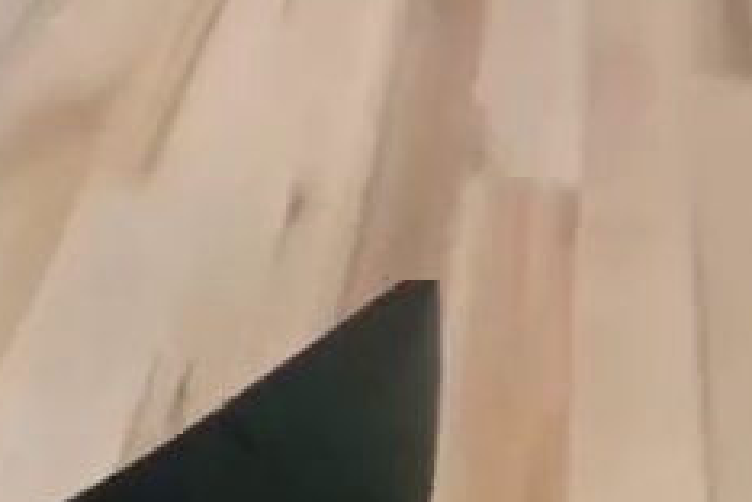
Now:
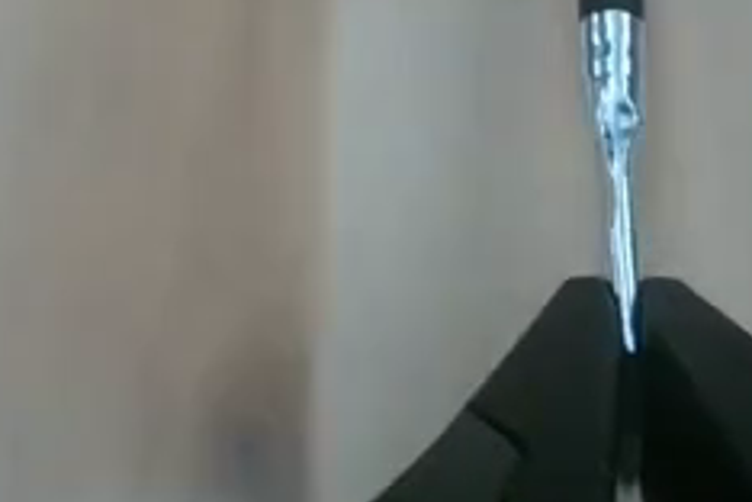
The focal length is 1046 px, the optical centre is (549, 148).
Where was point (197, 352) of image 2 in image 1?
out of view
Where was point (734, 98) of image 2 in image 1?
out of view
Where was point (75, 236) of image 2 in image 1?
out of view
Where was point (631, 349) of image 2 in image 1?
on the gripper
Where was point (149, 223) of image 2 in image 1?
out of view
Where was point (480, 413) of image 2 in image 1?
on the gripper
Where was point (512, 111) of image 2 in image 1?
out of view
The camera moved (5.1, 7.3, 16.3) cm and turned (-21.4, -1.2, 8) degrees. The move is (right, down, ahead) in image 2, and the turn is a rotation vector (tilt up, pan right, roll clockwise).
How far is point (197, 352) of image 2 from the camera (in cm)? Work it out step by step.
Match in image 1: out of view, so can't triangulate
Depth by eye ≈ 11.7 cm
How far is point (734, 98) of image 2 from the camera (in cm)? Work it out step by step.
Match in image 1: out of view, so can't triangulate
Depth by eye ≈ 13.5 cm
